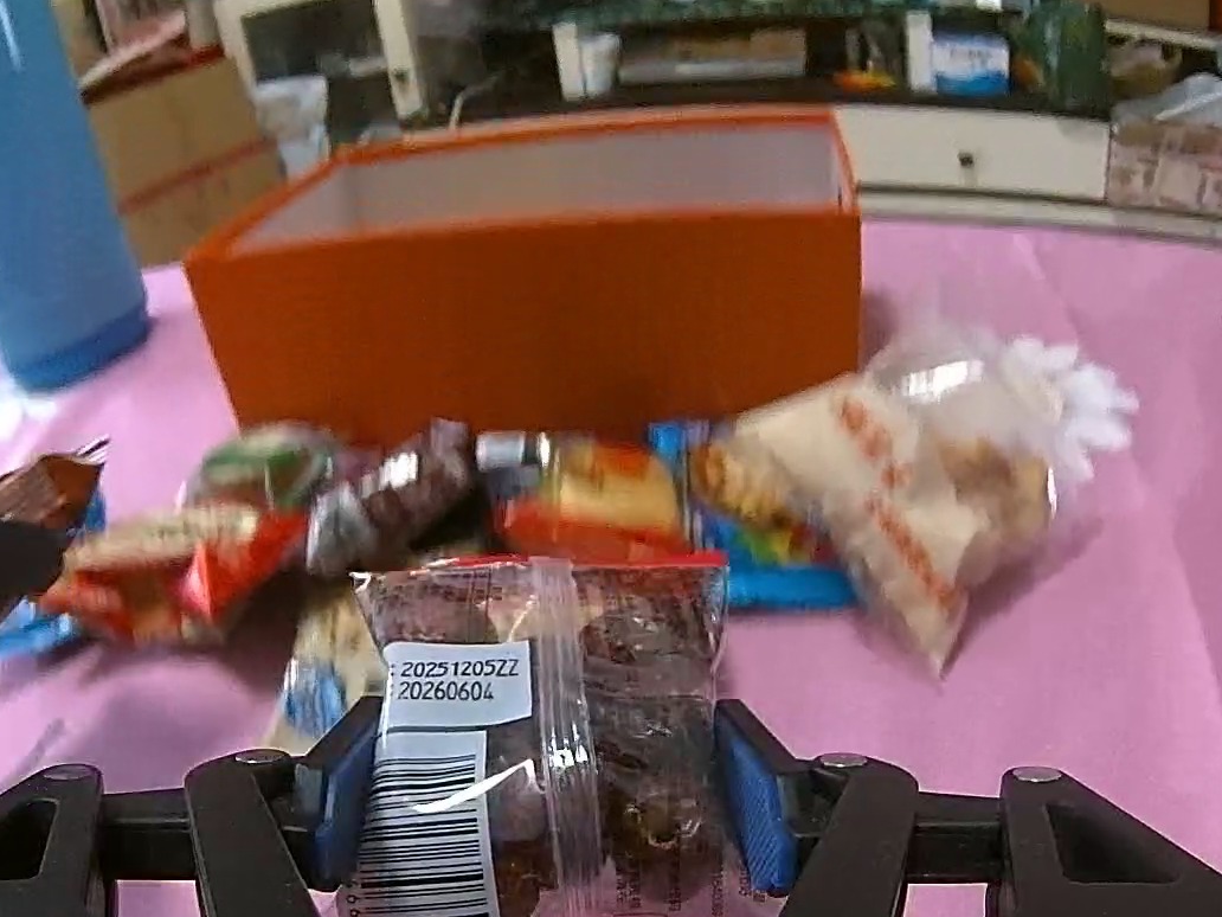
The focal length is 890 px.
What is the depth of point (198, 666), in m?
0.30
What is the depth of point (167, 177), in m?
1.50
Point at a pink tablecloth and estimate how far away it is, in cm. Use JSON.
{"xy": [1190, 669], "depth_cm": 22.5}
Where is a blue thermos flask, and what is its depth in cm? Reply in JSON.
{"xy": [1, 172], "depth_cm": 46.6}
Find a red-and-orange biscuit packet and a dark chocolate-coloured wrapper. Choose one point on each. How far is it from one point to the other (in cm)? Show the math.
Red-and-orange biscuit packet: at (174, 577), depth ≈ 29.1 cm
Dark chocolate-coloured wrapper: at (405, 493), depth ≈ 28.4 cm
Offset in the image plane ≈ 9.1 cm
Depth offset = 29.1 - 28.4 = 0.7 cm
Distance = sqrt(offset in the image plane^2 + depth offset^2) = sqrt(9.1^2 + 0.7^2) = 9.1 cm
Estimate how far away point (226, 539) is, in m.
0.29
